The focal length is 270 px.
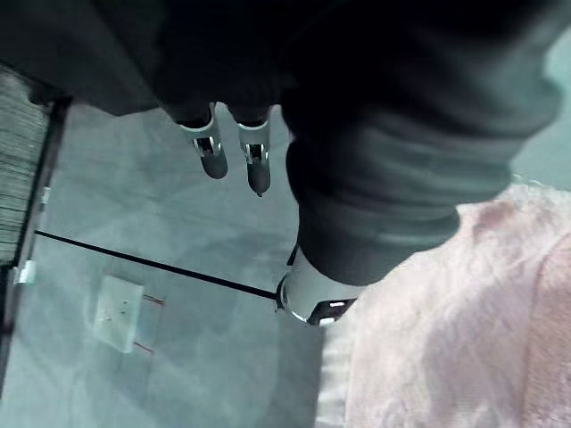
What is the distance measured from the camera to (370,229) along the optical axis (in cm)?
6.4

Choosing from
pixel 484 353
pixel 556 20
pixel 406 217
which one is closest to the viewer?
pixel 556 20

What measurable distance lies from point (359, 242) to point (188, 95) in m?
0.08

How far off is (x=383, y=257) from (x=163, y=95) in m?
0.09

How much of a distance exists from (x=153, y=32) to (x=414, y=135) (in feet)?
0.27

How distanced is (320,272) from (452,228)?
3.9 cm

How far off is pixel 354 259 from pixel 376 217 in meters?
0.02

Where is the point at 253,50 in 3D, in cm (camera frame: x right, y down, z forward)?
(-1.1, -4.8, 7.6)

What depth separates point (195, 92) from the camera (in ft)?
0.31

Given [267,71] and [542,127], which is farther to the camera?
[267,71]

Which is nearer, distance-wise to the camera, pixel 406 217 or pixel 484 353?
pixel 406 217

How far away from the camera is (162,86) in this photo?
9.2 centimetres

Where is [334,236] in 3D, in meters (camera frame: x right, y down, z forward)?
(0.011, 0.004, 0.071)

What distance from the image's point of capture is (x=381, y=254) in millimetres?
71

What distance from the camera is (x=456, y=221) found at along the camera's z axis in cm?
7.2

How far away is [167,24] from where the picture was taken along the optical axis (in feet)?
0.25

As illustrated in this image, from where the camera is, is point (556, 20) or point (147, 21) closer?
point (556, 20)

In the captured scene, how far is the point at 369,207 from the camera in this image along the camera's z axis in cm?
6.1

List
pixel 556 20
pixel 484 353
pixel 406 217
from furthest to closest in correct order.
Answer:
pixel 484 353, pixel 406 217, pixel 556 20

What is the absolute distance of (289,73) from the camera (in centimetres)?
7.3

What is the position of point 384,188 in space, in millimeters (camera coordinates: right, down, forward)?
(20, -7, 58)

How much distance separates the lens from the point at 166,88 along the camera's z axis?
93mm
